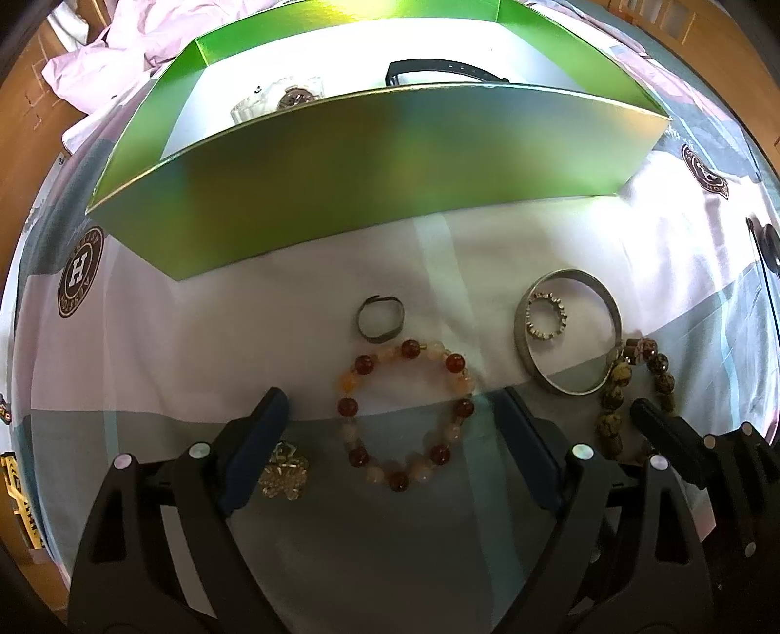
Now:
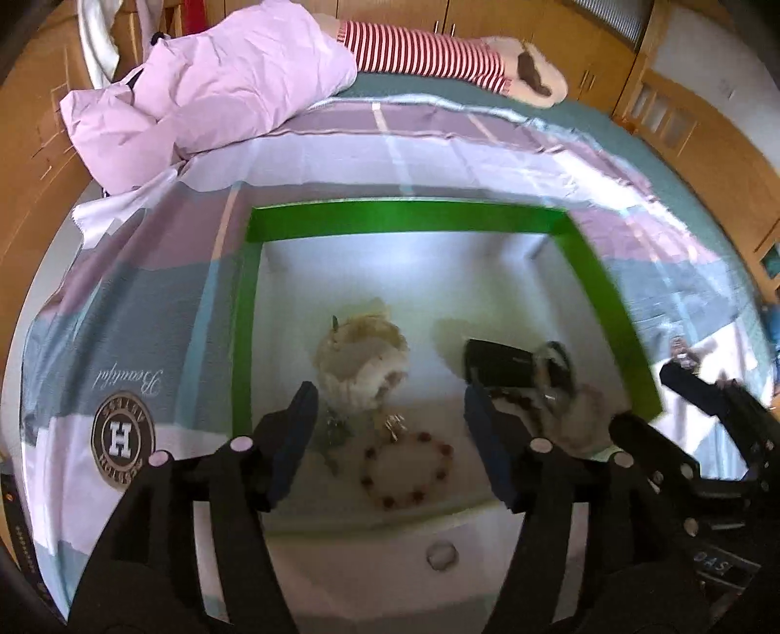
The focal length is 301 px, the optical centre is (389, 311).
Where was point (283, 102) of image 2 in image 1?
[243, 7]
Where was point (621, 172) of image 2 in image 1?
[608, 32]
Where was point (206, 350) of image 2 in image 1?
hidden
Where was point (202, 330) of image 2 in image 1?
hidden
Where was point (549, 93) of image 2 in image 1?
out of view
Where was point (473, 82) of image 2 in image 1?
out of view
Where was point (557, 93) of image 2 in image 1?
out of view
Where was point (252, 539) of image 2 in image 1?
on the gripper
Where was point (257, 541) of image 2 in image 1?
on the gripper
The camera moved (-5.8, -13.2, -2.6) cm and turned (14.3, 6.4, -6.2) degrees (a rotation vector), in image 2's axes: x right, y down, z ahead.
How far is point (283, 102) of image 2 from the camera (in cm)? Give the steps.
In image 1: (243, 7)
Lens distortion: too large to triangulate
Depth by eye ≈ 37.3 cm
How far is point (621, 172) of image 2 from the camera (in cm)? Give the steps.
In image 1: (608, 32)
Lens distortion: too large to triangulate
Depth by eye ≈ 50.3 cm
